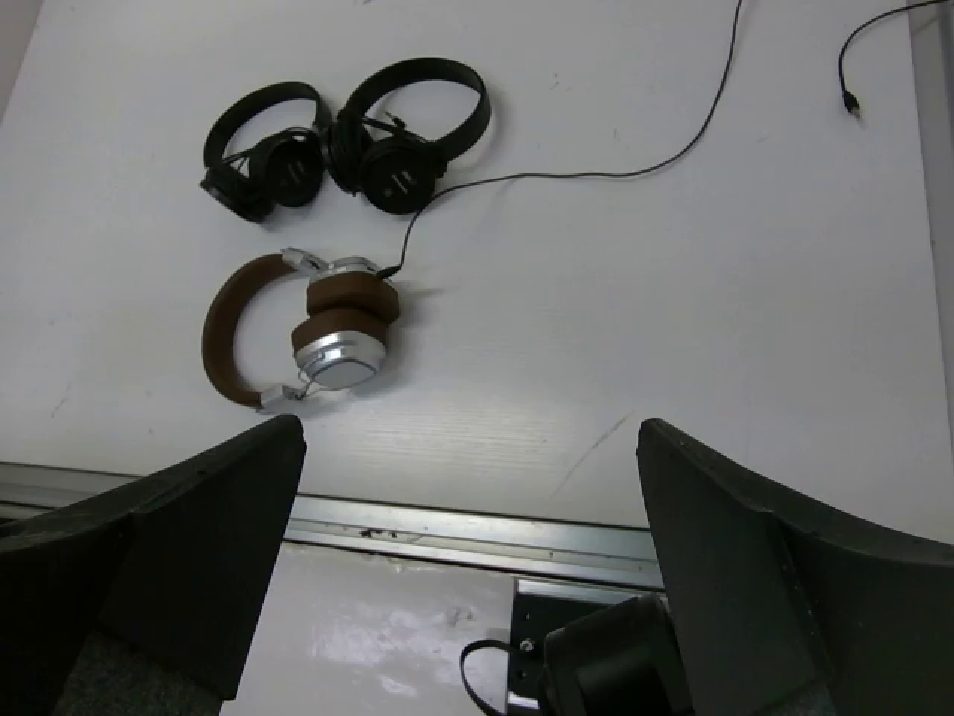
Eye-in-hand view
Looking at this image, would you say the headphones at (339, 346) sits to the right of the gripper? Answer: No
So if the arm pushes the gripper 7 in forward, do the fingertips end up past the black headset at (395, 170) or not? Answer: No
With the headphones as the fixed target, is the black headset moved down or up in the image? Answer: Down
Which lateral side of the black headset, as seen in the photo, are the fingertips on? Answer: Right
